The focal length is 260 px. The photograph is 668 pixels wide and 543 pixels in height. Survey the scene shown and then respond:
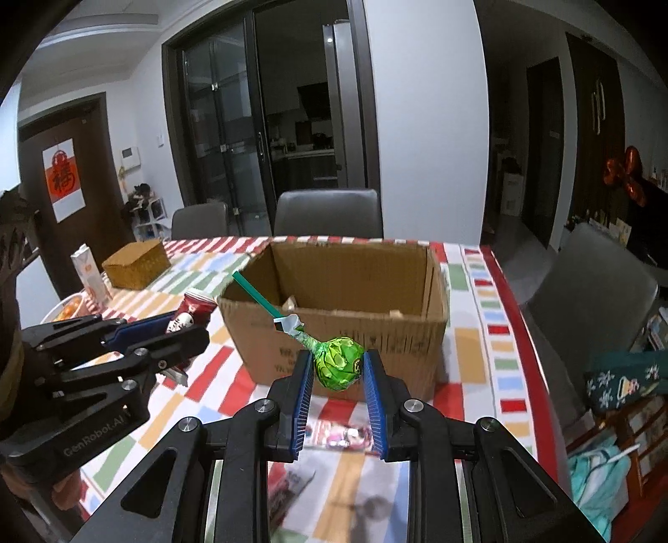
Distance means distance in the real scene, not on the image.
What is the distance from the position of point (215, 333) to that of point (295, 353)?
0.801ft

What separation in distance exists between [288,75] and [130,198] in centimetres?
259.7

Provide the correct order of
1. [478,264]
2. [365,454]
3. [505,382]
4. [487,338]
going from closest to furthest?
[365,454] → [505,382] → [487,338] → [478,264]

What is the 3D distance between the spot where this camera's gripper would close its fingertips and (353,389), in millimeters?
174

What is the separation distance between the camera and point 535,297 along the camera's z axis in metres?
0.655

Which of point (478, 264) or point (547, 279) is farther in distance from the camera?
point (547, 279)

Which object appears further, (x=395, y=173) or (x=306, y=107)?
(x=306, y=107)

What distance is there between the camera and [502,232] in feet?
7.932

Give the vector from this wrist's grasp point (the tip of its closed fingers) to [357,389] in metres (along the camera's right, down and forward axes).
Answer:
(0.021, 0.081, 0.152)

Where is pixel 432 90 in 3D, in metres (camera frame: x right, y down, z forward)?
(0.468, -0.979, 0.933)

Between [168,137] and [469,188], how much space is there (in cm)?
214.7

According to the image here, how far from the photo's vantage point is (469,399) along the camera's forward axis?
0.279 metres

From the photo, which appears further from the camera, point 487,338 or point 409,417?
point 487,338

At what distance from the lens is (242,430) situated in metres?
0.060

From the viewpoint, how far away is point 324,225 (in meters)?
0.823

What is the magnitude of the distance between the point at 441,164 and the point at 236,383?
132.2 centimetres

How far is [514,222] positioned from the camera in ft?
8.768

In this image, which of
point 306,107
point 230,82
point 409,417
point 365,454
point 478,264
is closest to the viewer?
point 409,417

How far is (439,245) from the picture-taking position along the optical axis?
2.099 ft

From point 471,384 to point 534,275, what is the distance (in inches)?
80.00

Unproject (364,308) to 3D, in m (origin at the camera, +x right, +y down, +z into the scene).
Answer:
(0.041, 0.031, 0.387)

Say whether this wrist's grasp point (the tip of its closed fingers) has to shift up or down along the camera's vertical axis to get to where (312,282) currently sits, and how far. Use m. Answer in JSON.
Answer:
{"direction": "up", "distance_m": 0.044}

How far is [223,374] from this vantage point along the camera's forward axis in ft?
1.155

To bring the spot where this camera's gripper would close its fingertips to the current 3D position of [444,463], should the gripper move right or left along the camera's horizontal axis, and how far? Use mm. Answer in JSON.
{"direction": "right", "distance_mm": 25}

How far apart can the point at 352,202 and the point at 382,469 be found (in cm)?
73.5

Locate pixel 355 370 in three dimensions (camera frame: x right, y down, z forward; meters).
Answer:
(0.008, 0.036, 0.108)

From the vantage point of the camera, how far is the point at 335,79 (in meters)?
1.211
